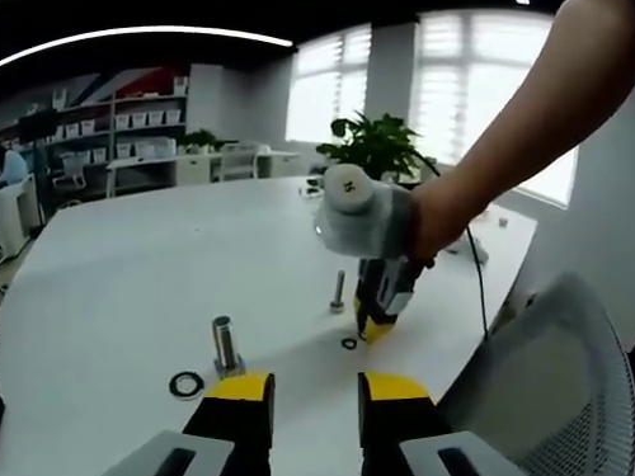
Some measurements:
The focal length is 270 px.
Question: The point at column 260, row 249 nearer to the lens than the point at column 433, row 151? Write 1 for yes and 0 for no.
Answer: 1

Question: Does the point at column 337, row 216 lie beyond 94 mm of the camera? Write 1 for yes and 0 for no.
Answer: 1

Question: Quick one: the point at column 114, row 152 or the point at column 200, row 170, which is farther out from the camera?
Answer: the point at column 114, row 152

